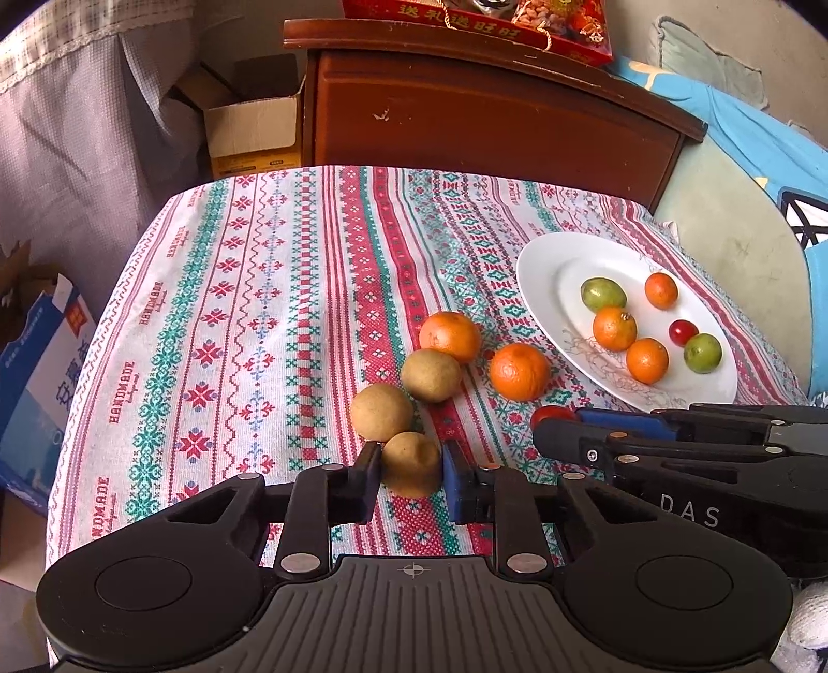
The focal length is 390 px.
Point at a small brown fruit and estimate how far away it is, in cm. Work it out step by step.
Position in the image: (381, 410)
Edges: (353, 427), (407, 397)
Size in the image = √((407 − 353)² + (427 − 397)²) = 62 px
True size ≈ 2.8 cm
Depth = focal length × true size / size in the image = 390 × 2.8 / 62 = 17.6 cm
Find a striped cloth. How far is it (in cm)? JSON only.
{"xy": [268, 295], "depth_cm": 23.2}
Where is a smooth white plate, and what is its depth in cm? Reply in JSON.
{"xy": [553, 267], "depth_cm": 28.6}
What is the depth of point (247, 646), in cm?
4.0
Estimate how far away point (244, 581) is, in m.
0.054
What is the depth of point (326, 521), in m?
0.076
